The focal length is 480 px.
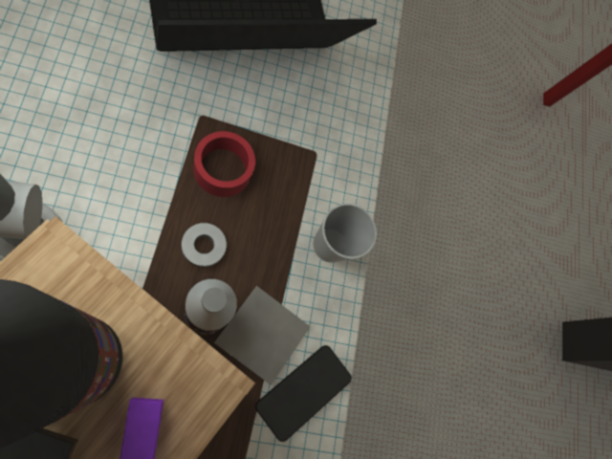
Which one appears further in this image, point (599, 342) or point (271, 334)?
point (599, 342)

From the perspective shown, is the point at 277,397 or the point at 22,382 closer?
the point at 22,382

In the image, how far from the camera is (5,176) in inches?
28.84

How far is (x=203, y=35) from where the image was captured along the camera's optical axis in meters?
0.739

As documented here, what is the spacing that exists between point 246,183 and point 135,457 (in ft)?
1.506

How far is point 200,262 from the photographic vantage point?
75.3 centimetres

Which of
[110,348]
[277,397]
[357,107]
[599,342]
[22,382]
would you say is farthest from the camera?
[599,342]

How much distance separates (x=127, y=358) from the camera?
482 millimetres

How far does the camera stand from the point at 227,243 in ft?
2.593

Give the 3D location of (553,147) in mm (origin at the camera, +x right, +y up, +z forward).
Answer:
(974, 322, 1907)

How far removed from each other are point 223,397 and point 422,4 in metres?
1.867

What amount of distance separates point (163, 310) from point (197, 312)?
0.118 meters

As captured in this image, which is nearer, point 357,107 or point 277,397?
point 277,397

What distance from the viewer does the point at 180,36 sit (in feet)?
2.408

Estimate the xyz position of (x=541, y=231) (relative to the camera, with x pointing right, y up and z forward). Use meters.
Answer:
(0.873, -0.009, 1.792)

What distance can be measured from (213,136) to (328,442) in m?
0.516

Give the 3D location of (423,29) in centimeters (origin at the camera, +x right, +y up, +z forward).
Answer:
(45.9, 78.5, 189.5)

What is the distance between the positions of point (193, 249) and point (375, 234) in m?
0.284

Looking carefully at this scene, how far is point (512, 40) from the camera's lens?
199.6 centimetres

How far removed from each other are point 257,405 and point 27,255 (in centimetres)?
40.2

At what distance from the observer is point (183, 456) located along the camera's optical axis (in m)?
0.472

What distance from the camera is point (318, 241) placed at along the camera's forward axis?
769 mm

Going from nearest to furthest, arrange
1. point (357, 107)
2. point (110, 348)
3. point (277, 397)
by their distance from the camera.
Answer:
point (110, 348), point (277, 397), point (357, 107)
